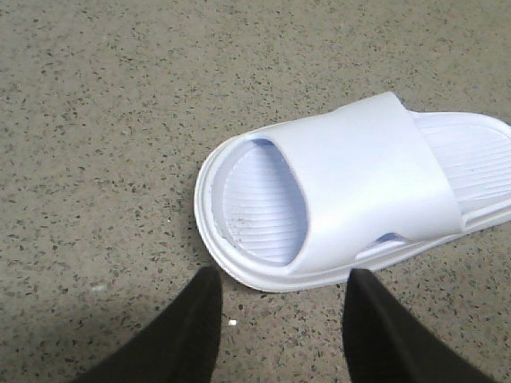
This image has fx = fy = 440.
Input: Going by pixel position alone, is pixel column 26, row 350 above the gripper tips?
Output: No.
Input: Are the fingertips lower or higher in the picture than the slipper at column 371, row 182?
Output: Lower.
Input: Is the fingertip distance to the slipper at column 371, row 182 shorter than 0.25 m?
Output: Yes.
